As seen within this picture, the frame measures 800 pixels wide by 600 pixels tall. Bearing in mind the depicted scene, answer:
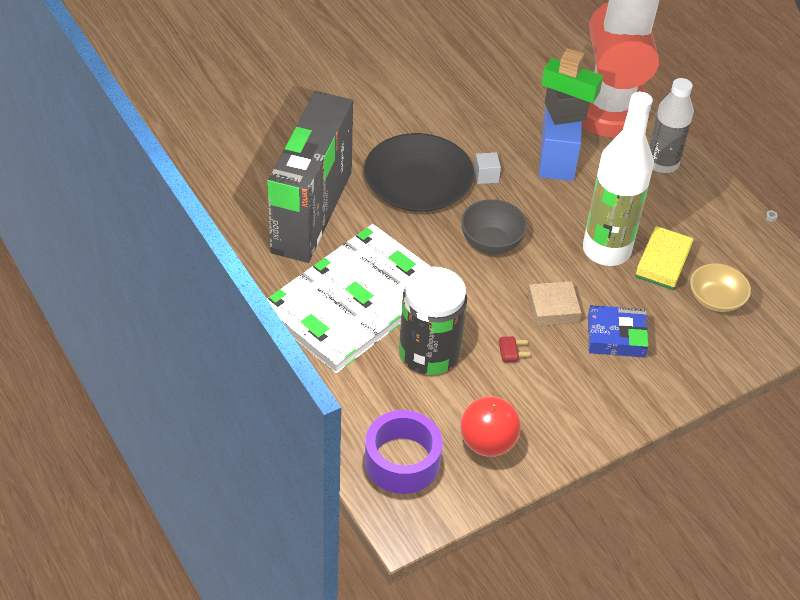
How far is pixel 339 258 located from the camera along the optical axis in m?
2.077

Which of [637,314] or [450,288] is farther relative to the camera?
[637,314]

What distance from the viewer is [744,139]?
331.5 cm

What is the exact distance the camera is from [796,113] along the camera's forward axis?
3384mm

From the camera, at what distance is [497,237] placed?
2141 millimetres

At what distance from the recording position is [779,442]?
8.999ft

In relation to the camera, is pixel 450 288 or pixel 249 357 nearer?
pixel 249 357

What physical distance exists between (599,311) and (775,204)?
130.7 cm

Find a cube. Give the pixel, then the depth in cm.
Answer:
(487, 168), 219.6 cm

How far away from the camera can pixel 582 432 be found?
1914 mm

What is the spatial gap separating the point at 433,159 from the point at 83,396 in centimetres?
94.0

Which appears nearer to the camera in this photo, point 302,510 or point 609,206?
point 302,510

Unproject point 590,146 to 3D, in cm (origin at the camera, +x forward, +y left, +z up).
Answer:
(228.9, -31.3, 25.2)

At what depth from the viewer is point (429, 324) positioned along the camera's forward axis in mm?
1876

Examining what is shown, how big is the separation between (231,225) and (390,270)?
0.869ft

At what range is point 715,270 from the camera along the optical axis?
2.096 metres

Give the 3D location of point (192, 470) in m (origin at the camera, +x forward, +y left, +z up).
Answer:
(2.100, 0.313, -0.257)

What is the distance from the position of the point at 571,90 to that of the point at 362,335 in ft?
1.711
